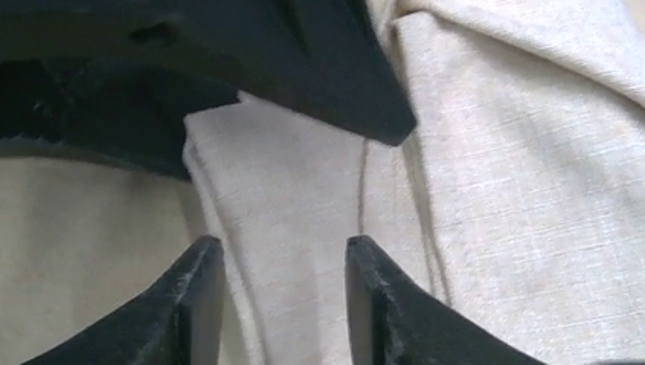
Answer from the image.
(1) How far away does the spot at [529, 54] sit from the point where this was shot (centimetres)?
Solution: 20.4 cm
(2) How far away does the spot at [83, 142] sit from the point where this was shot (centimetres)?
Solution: 18.1 cm
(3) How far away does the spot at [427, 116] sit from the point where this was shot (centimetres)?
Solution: 20.4 cm
